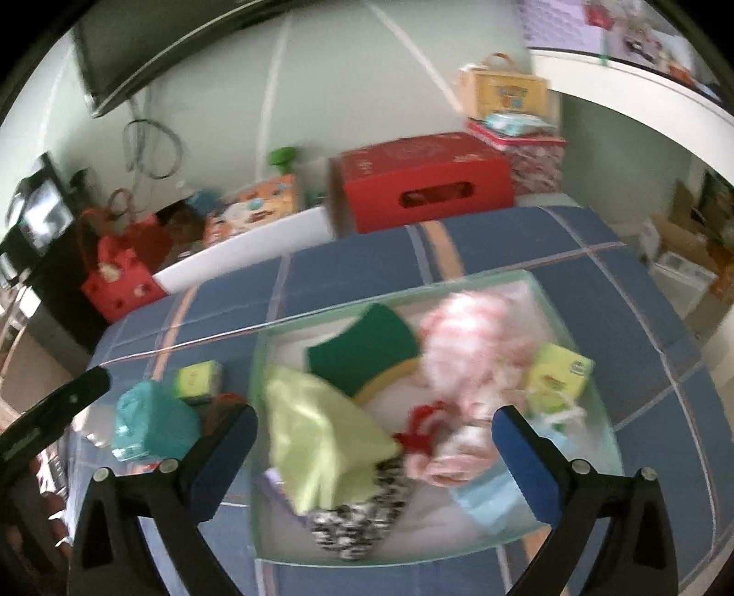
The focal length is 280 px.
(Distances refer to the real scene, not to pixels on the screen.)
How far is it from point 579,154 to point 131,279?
1361 mm

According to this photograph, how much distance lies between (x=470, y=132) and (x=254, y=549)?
874 mm

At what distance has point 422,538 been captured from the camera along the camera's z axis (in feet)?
0.543

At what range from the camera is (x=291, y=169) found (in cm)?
63.2

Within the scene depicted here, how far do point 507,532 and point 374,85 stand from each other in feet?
2.723

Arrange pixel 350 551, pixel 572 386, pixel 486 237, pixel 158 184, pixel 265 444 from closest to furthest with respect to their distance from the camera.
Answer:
pixel 350 551
pixel 572 386
pixel 265 444
pixel 486 237
pixel 158 184

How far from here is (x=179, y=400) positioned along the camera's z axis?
249mm

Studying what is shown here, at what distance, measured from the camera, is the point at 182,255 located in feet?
1.709

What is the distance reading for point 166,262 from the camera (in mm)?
514

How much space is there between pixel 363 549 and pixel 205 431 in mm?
214

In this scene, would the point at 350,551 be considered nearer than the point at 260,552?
Yes

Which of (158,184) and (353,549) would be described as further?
(158,184)

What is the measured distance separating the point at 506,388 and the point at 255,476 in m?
0.215

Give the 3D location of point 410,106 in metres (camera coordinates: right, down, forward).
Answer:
(0.099, -0.555, 0.558)

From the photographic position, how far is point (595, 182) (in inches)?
27.50

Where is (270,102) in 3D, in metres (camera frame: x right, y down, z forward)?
(-0.252, -0.549, 0.508)

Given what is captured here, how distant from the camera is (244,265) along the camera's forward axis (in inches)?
19.26

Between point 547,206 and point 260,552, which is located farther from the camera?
point 547,206

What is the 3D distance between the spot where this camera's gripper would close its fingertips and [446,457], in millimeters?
67

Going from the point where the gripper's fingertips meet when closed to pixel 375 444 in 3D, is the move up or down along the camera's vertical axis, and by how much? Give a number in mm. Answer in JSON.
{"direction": "down", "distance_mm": 43}

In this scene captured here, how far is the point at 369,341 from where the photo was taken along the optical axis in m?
0.250

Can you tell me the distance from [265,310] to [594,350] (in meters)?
0.398

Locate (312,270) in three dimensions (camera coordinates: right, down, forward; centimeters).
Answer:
(-8.5, -7.6, 39.6)

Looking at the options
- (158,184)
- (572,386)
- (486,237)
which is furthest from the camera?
(158,184)

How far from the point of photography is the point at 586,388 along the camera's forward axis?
185 mm

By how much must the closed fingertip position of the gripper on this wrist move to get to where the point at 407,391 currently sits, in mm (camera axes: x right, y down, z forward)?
(31, 24, 117)

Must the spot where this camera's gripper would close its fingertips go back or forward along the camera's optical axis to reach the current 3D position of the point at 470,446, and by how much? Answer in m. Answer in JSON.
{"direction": "forward", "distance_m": 0.021}
